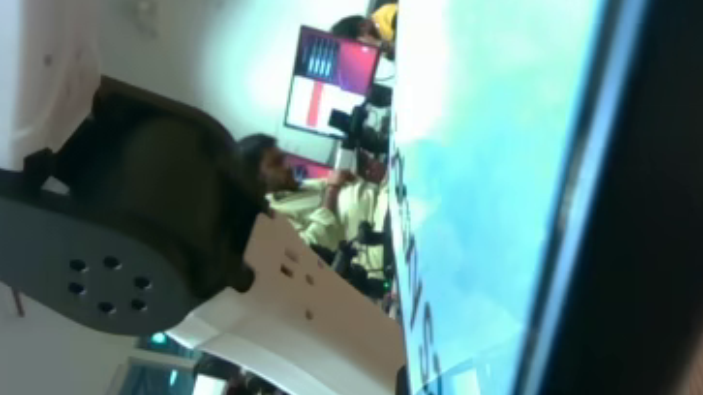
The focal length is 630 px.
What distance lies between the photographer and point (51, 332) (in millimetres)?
4370

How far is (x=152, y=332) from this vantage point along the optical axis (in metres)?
0.281

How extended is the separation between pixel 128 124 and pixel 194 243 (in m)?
0.059

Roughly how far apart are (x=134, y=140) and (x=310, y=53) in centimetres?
227.5

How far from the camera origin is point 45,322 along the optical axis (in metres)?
4.389

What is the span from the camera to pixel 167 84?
14.215 feet

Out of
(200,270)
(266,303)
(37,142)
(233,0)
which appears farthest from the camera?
(233,0)

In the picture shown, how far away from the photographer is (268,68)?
4091 mm

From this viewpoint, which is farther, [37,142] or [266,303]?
[266,303]

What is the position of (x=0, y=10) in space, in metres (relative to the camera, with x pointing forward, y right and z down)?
(0.216, -0.108, -0.058)

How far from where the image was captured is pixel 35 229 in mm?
248

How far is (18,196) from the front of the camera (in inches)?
9.50

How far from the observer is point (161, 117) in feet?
0.949

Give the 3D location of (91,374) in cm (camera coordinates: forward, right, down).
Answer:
(439.3, -172.5, 119.7)

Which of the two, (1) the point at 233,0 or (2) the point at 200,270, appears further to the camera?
(1) the point at 233,0

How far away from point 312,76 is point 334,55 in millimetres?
119

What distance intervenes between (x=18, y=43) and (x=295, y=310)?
0.511 feet

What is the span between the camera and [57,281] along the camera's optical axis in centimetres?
26.5

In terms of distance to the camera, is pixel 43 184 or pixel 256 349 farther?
pixel 256 349

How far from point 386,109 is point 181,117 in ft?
6.736

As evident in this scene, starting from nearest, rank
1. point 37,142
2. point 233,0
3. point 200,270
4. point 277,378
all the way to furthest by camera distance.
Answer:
1. point 37,142
2. point 200,270
3. point 277,378
4. point 233,0

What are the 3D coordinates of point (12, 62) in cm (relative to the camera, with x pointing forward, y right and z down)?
(22.5, -11.0, -4.4)

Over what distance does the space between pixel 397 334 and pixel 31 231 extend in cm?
18.7
